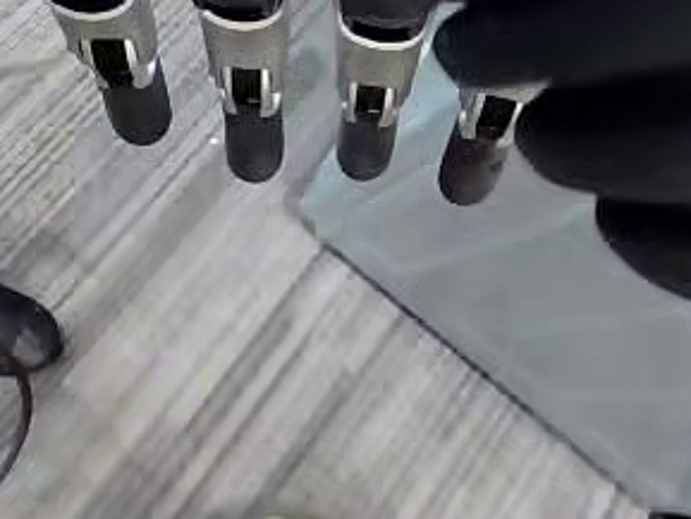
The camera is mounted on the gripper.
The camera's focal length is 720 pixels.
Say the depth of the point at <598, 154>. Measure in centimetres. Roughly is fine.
Looks like 7cm.
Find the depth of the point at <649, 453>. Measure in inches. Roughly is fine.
It's about 26in away.
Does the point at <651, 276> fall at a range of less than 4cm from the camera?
No.
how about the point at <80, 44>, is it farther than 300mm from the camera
No.
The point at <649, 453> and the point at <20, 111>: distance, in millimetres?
roughly 637mm
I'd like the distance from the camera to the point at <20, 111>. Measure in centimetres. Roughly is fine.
About 63cm.
